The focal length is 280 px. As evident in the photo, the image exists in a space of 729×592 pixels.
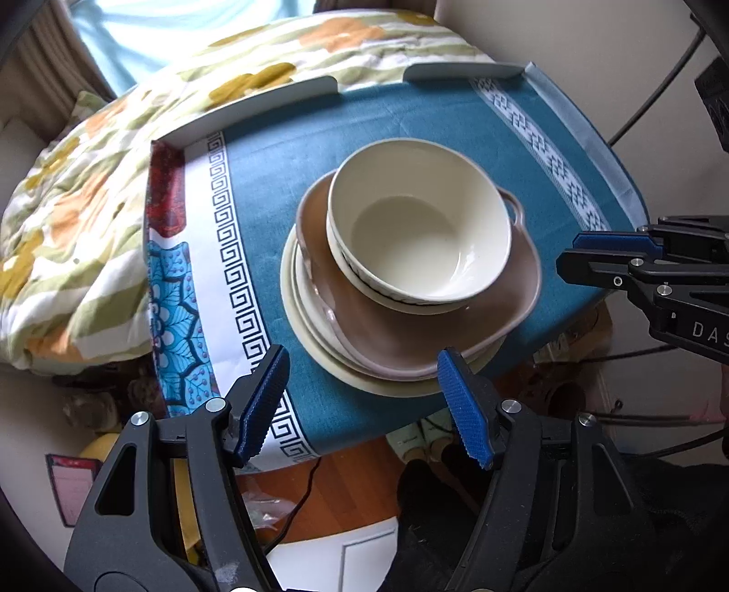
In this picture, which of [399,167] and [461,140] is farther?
[461,140]

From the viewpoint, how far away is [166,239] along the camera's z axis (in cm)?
25.6

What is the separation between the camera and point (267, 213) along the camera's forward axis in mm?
271

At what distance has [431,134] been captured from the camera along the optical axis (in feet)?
1.03

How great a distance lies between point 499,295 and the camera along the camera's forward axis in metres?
0.17

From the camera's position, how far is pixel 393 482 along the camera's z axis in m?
0.77

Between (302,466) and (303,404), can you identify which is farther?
(302,466)

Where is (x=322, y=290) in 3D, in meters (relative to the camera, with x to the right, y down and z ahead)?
(-0.024, 0.007, 0.161)

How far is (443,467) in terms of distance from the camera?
0.73 meters

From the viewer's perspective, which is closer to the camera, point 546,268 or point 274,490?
point 546,268

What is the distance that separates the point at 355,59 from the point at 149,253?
76.0 cm

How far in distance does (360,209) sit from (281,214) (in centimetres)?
11.2

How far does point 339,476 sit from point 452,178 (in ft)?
3.14

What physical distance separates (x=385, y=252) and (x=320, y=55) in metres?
0.82

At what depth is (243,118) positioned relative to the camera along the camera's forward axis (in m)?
0.31

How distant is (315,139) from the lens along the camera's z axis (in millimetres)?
305

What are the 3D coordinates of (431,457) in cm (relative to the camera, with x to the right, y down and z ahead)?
(21.3, 57.6, 75.0)

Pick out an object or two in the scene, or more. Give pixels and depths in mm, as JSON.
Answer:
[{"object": "teal cloth", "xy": [409, 122], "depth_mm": 321}, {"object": "pale cream plate", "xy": [319, 346], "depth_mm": 193}, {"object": "cream bowl", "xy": [416, 234], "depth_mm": 201}, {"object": "brown plate", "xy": [455, 327], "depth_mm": 171}]
